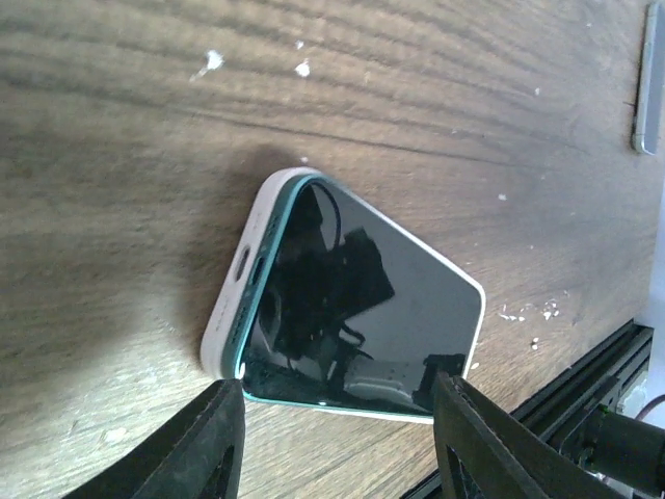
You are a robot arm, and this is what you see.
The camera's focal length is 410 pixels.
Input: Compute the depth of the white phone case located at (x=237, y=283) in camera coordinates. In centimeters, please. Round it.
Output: 12
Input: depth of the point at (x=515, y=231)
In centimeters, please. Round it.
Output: 27
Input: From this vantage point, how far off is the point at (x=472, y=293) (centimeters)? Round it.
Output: 21
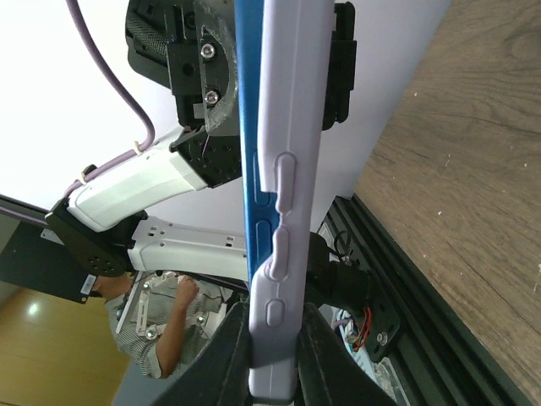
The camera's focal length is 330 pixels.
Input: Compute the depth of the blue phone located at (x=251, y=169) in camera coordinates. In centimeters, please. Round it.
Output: 8
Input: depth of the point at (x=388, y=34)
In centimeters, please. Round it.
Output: 63
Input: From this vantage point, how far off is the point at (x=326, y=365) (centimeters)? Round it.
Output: 6
